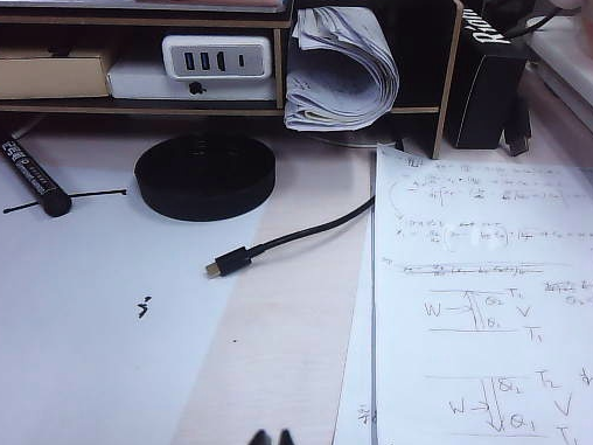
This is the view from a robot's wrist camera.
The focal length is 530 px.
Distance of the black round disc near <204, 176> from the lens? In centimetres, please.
about 39.7 cm
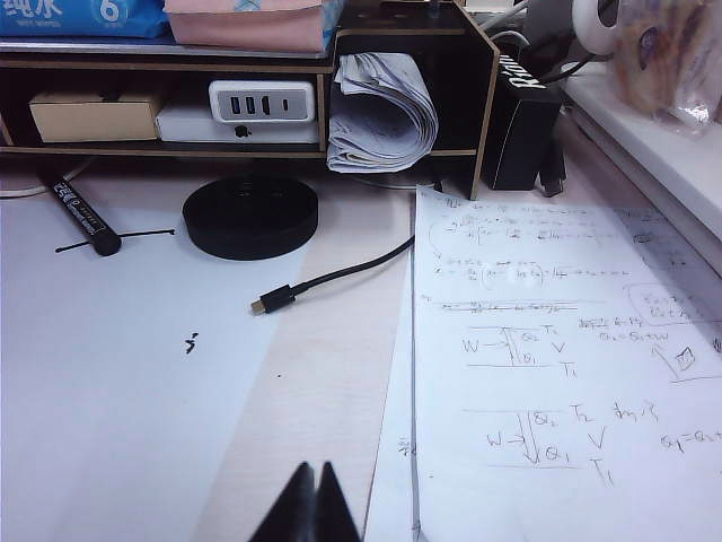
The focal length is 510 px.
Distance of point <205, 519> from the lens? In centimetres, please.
about 21.2 cm
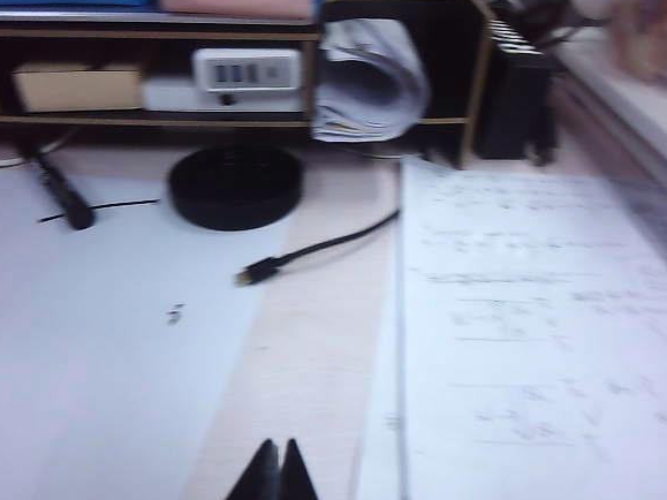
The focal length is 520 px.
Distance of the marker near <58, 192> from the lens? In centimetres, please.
about 38.2 cm
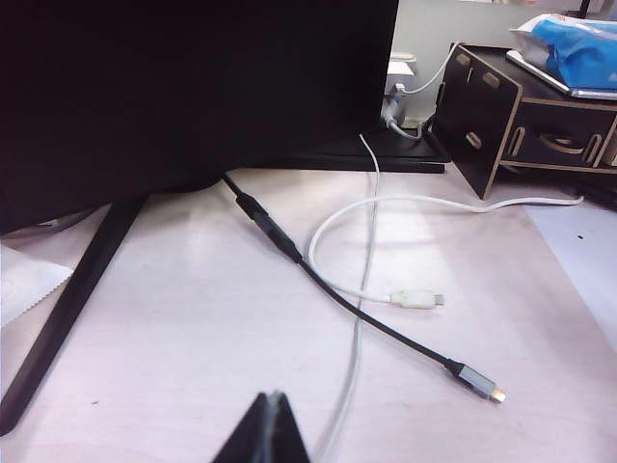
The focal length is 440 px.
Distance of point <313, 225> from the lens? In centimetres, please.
about 41.1 cm
